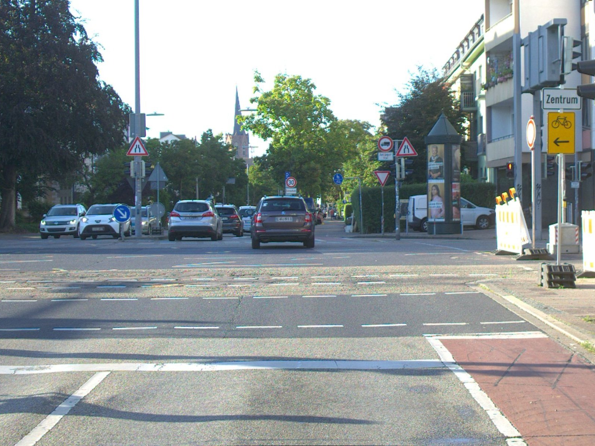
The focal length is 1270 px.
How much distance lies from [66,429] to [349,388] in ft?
8.85

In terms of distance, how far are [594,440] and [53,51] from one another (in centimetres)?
7492

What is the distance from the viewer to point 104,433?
322 inches

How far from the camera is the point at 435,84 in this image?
7575cm

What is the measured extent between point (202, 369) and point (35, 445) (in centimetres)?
346

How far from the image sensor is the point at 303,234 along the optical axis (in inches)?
1342

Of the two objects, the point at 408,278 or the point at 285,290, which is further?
the point at 408,278

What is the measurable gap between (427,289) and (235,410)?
10.5 m

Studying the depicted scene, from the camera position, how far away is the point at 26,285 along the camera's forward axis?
2104 centimetres

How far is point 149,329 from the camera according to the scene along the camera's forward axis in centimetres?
1431

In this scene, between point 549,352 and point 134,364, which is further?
point 549,352

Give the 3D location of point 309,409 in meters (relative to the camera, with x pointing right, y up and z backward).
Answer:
(0.08, -1.32, -9.07)

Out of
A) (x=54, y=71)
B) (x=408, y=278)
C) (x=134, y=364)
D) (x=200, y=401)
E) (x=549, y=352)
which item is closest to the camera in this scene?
(x=200, y=401)

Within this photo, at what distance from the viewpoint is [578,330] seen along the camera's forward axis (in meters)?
13.8

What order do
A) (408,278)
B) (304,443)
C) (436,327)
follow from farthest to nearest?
(408,278)
(436,327)
(304,443)

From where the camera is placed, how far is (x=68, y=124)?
78731 millimetres

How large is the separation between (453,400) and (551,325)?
5224 mm

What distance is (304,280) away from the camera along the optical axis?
844 inches

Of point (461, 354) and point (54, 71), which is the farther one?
point (54, 71)

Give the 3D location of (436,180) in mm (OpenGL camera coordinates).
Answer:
(7163, 2173, -65819)

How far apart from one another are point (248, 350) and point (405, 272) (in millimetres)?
10592

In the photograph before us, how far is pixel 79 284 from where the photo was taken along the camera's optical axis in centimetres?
2116

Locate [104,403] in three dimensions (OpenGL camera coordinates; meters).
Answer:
(-1.38, -1.29, -9.13)
